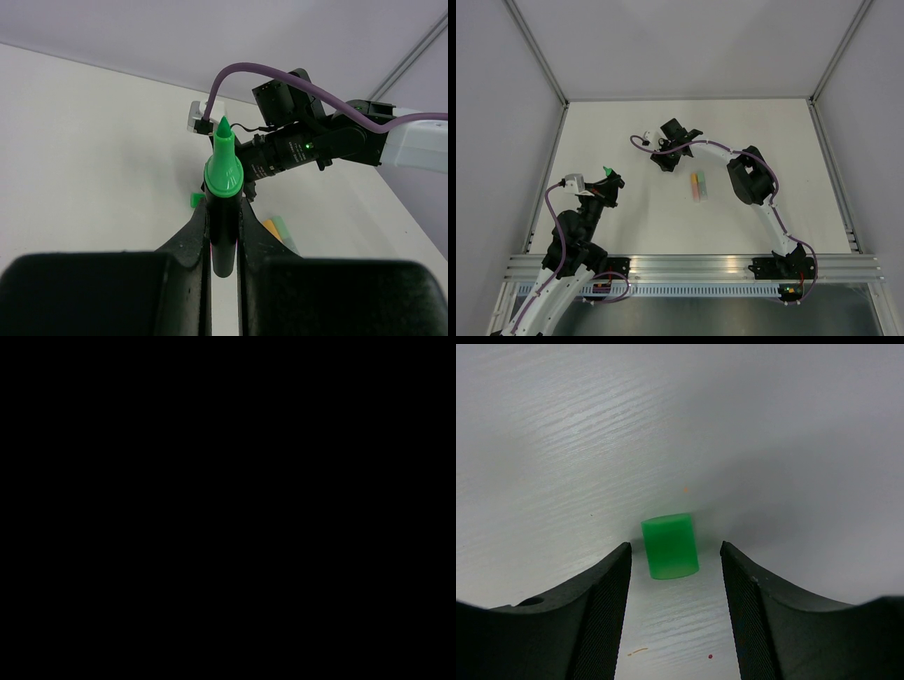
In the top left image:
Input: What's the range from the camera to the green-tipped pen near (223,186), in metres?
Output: About 0.112 metres
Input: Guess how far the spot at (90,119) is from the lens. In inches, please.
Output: About 19.0 inches
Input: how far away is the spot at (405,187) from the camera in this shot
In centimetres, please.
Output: About 84.6 centimetres
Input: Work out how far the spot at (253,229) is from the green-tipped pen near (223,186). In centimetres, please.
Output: About 2.2 centimetres
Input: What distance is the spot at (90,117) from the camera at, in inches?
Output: About 19.1 inches
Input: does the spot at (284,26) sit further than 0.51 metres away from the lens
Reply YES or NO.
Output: YES
